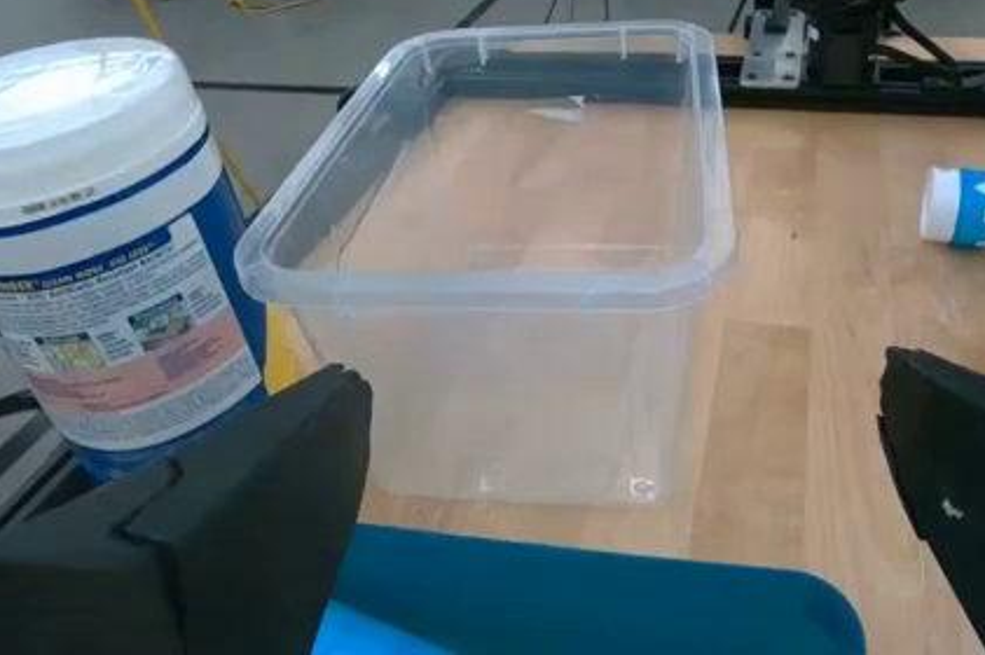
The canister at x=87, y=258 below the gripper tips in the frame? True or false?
false
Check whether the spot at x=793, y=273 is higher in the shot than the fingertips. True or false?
true
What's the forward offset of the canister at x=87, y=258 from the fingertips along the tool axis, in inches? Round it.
6
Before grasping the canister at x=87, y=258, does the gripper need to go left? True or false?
true
